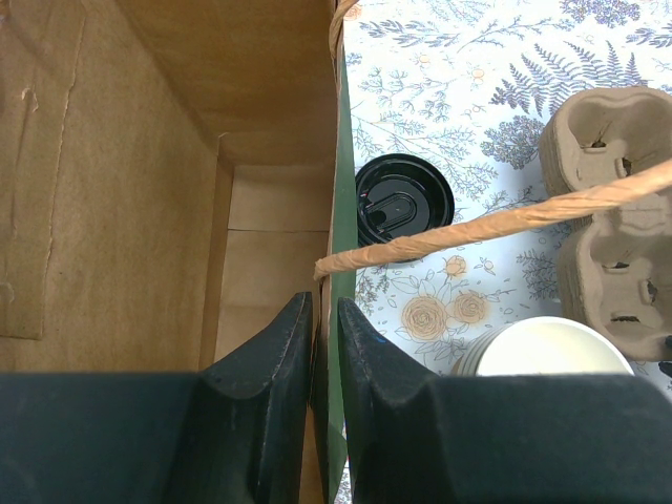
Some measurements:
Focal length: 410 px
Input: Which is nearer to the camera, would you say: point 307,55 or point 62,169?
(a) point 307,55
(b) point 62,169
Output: b
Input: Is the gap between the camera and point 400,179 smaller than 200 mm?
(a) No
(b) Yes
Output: a
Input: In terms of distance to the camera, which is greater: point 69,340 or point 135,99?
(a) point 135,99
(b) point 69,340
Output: a
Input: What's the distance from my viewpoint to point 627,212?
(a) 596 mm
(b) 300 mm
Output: b
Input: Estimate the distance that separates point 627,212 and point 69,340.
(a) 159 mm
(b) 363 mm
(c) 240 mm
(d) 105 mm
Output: b
